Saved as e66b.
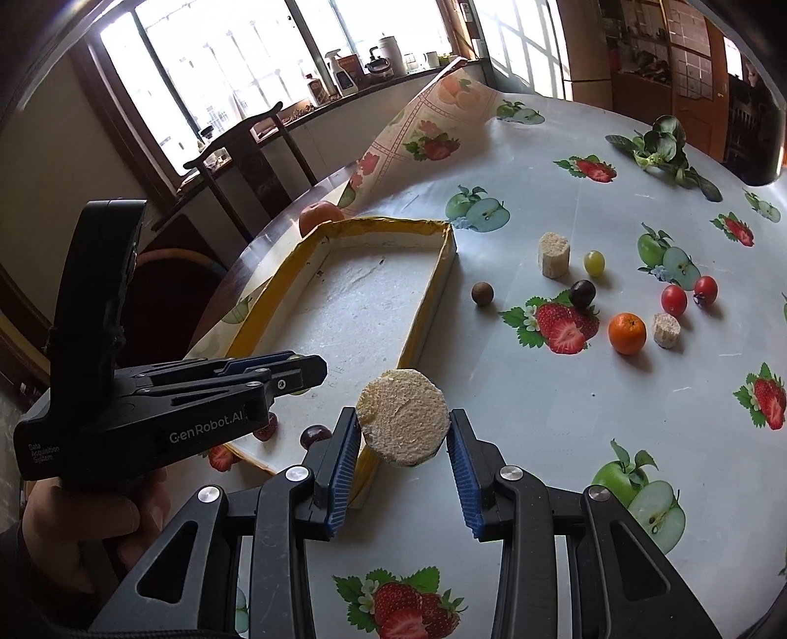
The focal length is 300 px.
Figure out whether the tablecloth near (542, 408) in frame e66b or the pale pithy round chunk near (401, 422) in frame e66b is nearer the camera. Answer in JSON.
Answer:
{"value": "pale pithy round chunk"}
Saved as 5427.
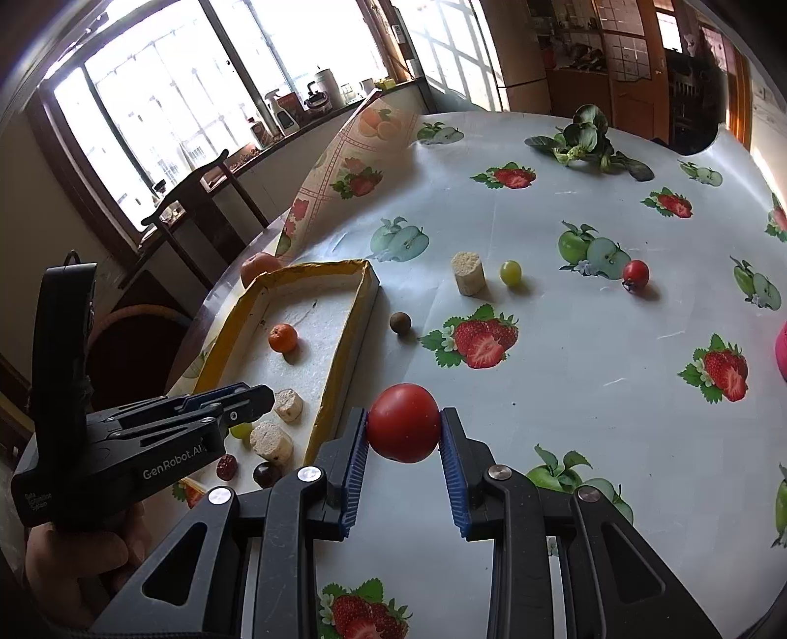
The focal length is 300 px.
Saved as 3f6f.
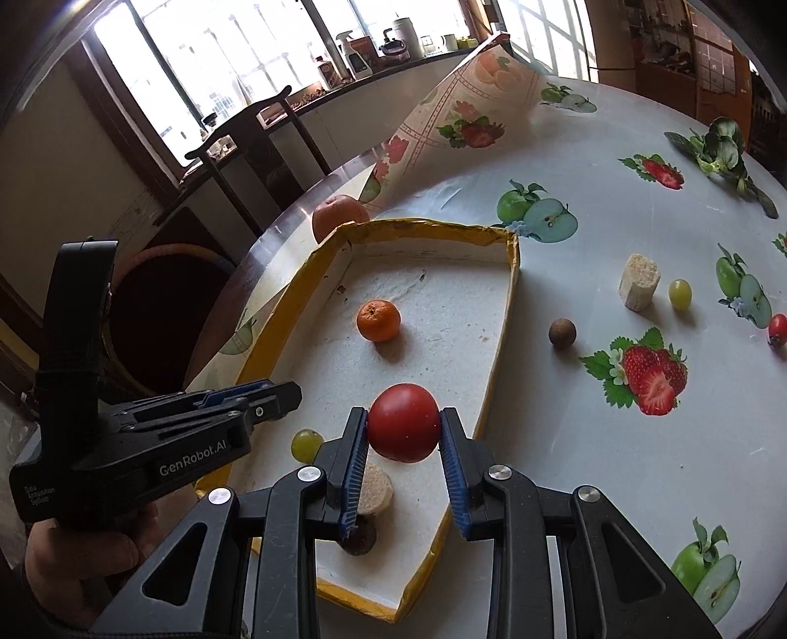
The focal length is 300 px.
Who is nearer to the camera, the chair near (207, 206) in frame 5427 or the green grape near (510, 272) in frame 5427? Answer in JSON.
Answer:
{"value": "green grape"}
